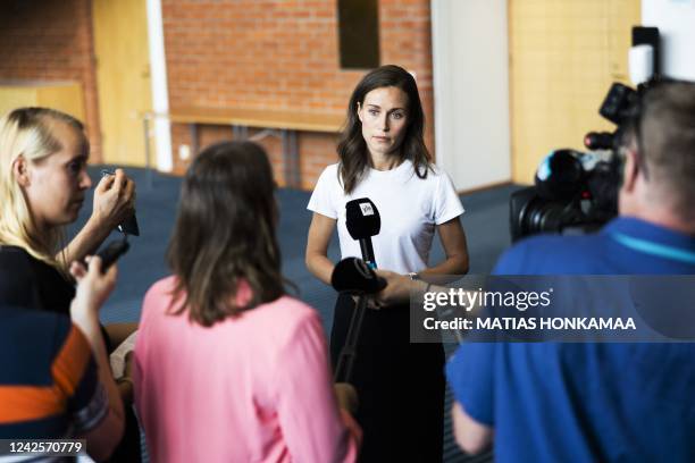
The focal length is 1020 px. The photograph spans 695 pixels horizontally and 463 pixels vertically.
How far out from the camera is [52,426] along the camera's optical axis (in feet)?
5.05

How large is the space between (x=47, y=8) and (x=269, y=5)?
3.26m

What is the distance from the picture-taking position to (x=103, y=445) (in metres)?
1.69

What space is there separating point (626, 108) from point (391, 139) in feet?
3.52

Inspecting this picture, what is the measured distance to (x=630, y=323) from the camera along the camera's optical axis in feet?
4.89

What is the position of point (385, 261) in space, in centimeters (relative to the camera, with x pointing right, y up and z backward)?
(10, -8, -270)

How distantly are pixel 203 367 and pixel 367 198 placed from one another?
88 centimetres

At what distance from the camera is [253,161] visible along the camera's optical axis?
166 cm

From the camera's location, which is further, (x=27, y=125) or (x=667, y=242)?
(x=27, y=125)

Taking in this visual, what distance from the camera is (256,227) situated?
1.64 m

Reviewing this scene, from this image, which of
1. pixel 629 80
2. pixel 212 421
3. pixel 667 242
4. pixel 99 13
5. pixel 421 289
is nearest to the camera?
pixel 667 242

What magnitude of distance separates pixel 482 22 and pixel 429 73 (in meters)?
0.63

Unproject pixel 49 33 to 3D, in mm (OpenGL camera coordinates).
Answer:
(-3113, 2069, -10648)

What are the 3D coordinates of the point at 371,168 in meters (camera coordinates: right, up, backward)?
(0.07, 0.17, -2.74)

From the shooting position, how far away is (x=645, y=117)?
1.39m

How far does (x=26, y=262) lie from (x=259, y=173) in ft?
1.49

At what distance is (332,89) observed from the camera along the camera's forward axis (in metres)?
8.20

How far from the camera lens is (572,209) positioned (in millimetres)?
1726

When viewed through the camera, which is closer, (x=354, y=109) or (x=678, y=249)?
(x=678, y=249)

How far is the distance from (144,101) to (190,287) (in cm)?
866

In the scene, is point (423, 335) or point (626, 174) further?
point (423, 335)

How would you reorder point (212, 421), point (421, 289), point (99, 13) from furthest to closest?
point (99, 13)
point (421, 289)
point (212, 421)

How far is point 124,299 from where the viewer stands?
230 inches
